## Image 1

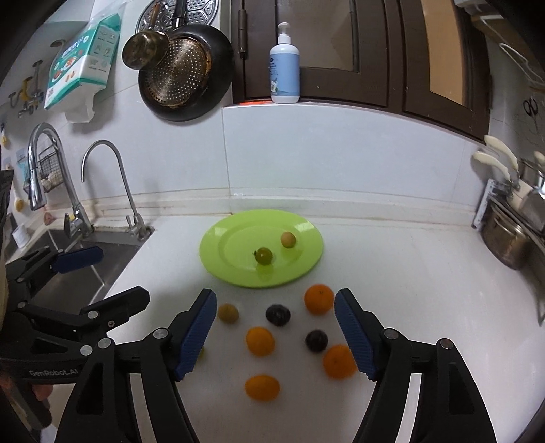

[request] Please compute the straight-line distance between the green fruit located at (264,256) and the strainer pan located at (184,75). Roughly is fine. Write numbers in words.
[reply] thirty-seven centimetres
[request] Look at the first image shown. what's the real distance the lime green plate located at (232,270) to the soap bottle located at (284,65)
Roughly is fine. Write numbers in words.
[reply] thirty-nine centimetres
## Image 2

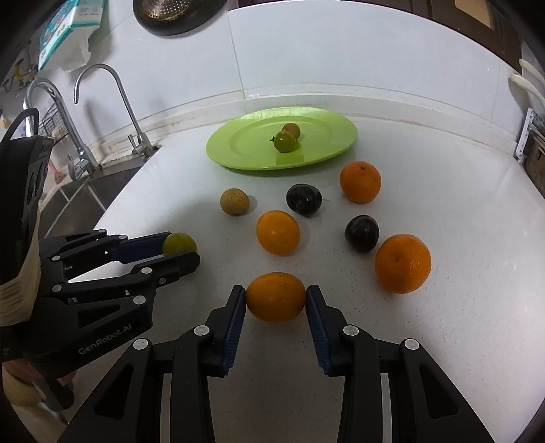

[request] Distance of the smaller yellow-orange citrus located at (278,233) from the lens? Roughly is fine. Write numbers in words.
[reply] fifteen centimetres
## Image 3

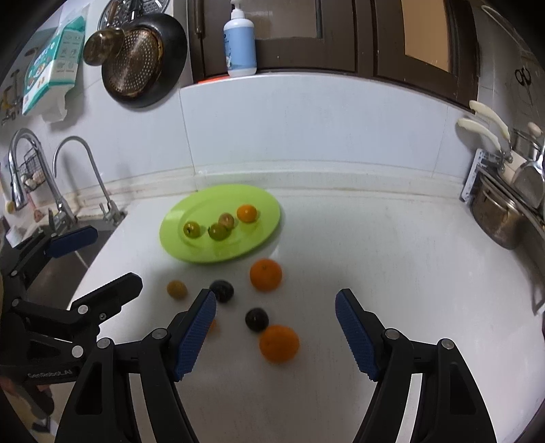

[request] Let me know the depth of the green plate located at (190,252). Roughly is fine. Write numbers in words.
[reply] thirty centimetres
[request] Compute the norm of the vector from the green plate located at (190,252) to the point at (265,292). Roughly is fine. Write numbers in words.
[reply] thirteen centimetres
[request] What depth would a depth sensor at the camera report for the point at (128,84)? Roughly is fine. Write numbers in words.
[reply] twenty-six centimetres
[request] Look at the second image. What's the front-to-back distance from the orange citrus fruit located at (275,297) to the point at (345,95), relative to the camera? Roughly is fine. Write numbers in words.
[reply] twenty-one centimetres
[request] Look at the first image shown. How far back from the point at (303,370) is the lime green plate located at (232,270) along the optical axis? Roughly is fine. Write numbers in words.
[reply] twelve centimetres
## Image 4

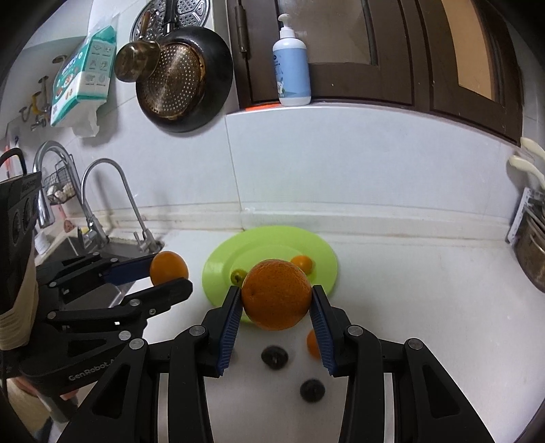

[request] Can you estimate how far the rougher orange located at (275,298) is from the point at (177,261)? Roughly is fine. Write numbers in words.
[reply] nine centimetres
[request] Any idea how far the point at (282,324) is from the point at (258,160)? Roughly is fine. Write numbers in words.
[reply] thirty-three centimetres
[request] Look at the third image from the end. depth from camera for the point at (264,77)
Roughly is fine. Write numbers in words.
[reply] thirty-two centimetres
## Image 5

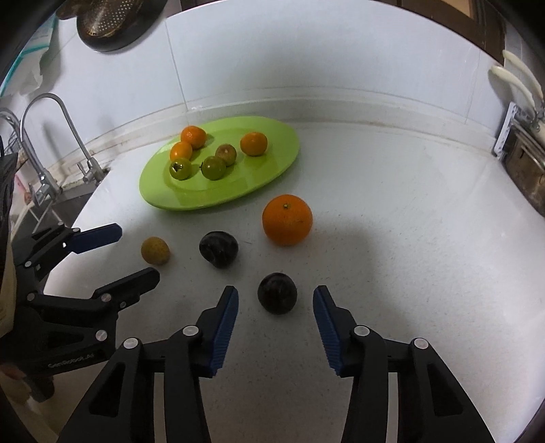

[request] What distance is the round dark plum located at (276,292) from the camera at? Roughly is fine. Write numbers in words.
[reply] thirteen centimetres
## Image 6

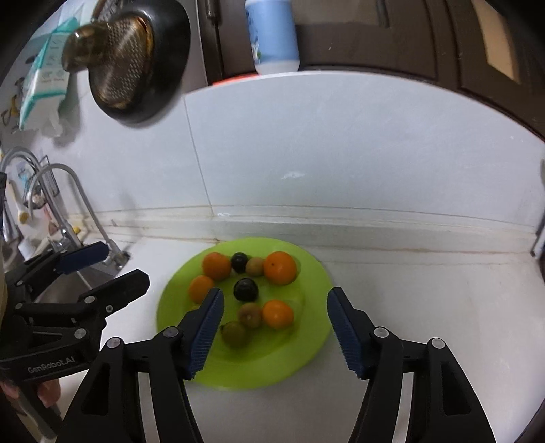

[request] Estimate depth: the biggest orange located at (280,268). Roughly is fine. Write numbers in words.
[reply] twenty-five centimetres
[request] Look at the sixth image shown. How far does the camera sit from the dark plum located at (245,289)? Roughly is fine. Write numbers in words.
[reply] twenty-four centimetres
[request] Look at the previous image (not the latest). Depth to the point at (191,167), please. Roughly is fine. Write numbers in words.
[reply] twenty-three centimetres
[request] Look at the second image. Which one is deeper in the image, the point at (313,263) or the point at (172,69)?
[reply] the point at (172,69)
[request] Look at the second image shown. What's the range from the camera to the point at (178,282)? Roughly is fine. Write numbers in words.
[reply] sixteen centimetres
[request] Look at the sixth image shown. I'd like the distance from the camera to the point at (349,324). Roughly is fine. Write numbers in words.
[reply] eight centimetres
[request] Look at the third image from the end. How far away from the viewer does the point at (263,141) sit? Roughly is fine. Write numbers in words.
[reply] thirty-five centimetres
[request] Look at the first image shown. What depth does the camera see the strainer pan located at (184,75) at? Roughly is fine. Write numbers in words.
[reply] twenty-eight centimetres
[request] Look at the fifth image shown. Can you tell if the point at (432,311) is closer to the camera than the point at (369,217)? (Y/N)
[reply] Y
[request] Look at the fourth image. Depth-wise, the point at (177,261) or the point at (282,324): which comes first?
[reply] the point at (282,324)
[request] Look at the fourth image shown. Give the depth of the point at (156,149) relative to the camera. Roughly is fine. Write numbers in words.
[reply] forty centimetres
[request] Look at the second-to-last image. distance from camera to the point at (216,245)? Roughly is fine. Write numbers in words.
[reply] fifteen centimetres
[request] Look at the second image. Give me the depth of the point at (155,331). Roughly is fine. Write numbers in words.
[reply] thirteen centimetres
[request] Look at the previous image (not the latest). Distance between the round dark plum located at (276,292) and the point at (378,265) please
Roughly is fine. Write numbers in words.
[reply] nine centimetres
